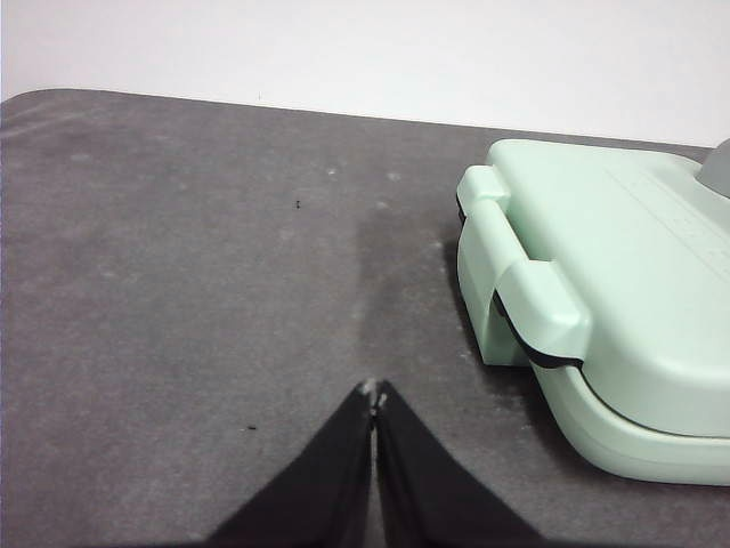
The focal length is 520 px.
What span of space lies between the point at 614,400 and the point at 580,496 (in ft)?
0.195

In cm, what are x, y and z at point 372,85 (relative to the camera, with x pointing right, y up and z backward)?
(-0.2, 24.8, -67.8)

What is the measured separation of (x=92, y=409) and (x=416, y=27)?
573 mm

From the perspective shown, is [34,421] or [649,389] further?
[34,421]

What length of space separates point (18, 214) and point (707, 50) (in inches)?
31.45

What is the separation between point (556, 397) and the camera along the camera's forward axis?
0.243m

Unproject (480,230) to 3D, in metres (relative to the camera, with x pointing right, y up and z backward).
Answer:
(0.064, 0.027, -0.310)

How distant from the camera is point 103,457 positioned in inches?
9.11

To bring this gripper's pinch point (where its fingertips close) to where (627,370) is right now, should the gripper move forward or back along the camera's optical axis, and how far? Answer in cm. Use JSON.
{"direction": "forward", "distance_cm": 7.9}

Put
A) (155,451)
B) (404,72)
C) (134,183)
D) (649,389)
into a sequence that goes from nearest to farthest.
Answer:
(649,389) < (155,451) < (134,183) < (404,72)

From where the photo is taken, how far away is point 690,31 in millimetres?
662

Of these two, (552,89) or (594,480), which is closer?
(594,480)

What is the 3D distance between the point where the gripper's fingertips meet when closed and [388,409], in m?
0.020

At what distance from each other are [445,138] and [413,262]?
30.4 centimetres

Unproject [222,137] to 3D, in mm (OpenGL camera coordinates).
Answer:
(-166, 150, -571)

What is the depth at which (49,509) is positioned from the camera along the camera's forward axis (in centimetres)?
20.8

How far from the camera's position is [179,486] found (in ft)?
0.732

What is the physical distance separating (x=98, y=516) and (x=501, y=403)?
19.6cm

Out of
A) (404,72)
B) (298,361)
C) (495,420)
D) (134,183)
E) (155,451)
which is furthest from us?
(404,72)

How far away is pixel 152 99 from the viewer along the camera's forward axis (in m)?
0.656

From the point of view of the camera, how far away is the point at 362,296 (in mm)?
352

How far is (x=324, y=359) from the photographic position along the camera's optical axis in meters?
0.298

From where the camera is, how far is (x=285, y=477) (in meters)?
0.081

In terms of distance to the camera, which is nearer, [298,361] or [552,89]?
[298,361]

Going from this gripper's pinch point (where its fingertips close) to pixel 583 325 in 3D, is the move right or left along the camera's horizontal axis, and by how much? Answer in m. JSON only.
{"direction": "right", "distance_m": 0.089}

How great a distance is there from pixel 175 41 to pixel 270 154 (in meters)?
0.226

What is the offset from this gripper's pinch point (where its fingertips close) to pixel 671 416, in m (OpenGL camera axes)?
(0.114, -0.025, -0.078)
